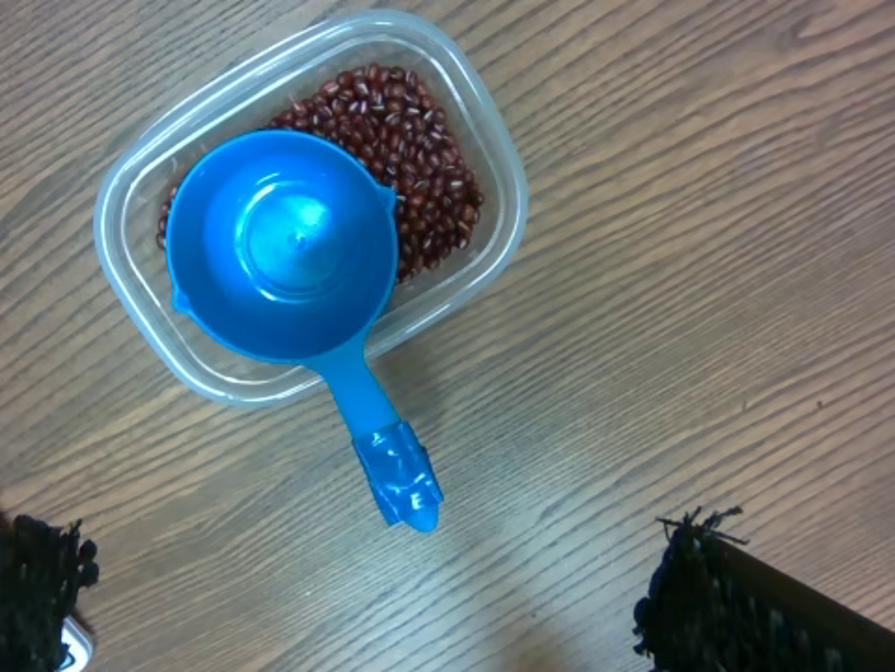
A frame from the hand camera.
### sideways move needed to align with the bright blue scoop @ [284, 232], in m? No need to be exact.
I'd say 0.04 meters left.

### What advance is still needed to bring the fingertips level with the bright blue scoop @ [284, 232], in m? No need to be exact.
Looks like 0.19 meters.

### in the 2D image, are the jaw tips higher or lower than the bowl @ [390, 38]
The jaw tips are lower in the 2D image.

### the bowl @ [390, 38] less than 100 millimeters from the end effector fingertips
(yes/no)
no

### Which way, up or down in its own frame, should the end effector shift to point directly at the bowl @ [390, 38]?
Go up.

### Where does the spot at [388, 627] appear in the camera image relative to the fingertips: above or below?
In the camera image, the spot at [388, 627] is below the fingertips.

